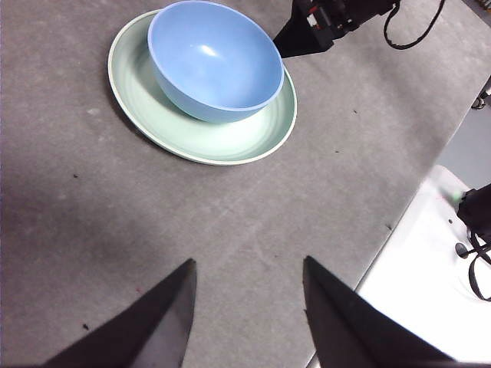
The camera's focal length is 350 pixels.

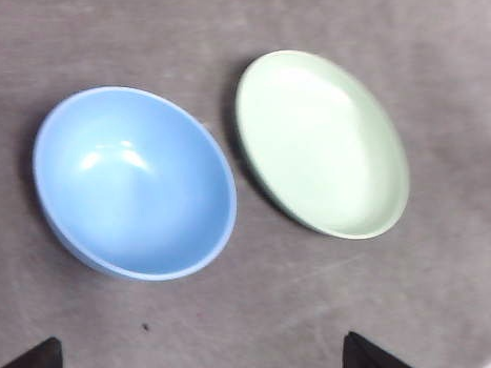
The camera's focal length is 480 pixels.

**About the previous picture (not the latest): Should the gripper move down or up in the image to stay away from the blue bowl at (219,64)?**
down

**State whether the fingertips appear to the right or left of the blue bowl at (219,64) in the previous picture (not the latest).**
right

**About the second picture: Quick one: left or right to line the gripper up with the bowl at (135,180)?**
left

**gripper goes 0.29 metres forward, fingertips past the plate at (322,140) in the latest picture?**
no

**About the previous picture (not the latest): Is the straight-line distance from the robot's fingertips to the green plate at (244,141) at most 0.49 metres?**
yes

